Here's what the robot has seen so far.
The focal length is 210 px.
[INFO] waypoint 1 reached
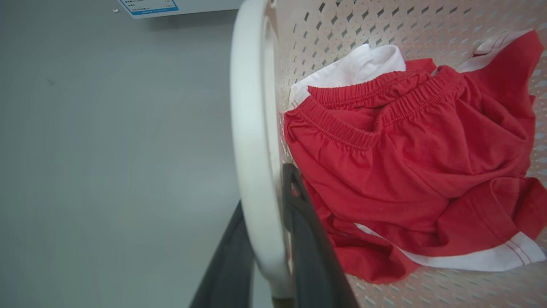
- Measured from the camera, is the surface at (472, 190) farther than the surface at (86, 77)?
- No
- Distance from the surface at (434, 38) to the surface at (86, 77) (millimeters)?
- 382 millimeters
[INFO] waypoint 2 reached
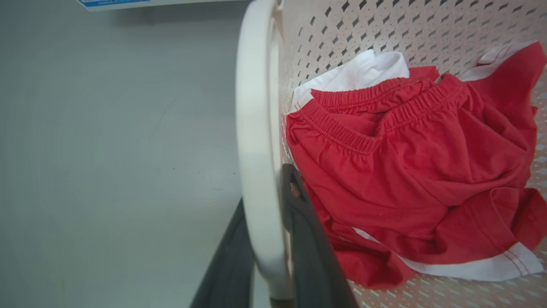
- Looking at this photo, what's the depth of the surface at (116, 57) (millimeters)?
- 244 millimeters
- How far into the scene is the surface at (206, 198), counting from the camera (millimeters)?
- 225 millimeters
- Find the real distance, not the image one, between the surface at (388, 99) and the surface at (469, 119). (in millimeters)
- 69 millimeters
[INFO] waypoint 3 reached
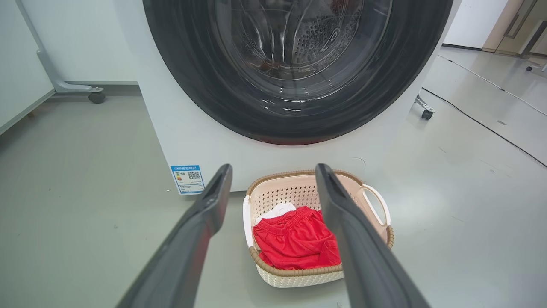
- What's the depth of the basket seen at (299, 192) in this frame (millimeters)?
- 553 millimeters
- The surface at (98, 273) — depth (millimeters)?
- 445 millimeters
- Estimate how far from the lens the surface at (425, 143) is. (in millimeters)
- 1021 millimeters
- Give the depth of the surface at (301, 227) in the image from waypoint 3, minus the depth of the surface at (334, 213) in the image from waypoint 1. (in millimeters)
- 320 millimeters
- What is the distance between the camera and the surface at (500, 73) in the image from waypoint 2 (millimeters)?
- 179 millimeters
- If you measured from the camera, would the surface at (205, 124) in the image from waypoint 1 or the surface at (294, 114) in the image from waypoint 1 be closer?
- The surface at (294, 114) in the image from waypoint 1
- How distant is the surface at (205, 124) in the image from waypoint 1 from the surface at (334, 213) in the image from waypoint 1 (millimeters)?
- 171 millimeters
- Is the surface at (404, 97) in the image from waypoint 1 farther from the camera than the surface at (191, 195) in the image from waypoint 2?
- No
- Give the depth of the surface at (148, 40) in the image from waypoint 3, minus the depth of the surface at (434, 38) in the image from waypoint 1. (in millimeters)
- 160 millimeters
